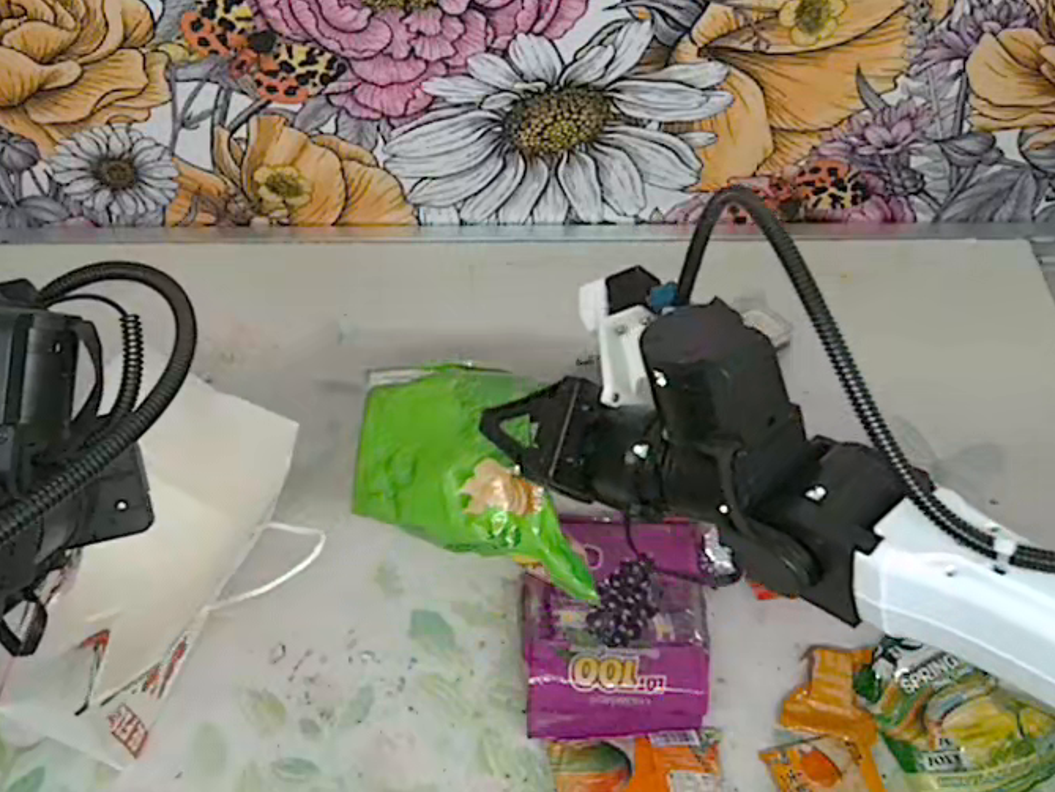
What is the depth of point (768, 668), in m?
0.937
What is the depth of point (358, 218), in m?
1.255
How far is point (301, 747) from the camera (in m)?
0.895
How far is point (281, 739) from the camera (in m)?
0.897
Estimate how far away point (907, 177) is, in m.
1.240
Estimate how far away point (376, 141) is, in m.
1.184
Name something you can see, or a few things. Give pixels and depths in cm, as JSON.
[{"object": "small orange snack packet", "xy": [831, 786], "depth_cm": 86.3}]
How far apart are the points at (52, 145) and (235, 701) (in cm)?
58.6
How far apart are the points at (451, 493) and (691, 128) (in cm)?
53.5
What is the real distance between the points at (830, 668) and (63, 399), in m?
0.634
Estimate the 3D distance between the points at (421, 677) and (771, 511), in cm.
41.5
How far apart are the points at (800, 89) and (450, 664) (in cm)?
63.0
